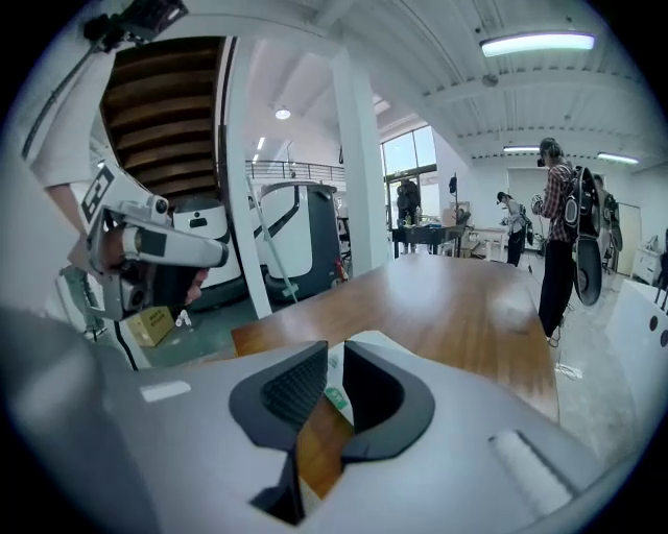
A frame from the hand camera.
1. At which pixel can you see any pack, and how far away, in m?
(x=337, y=394), 0.15 m
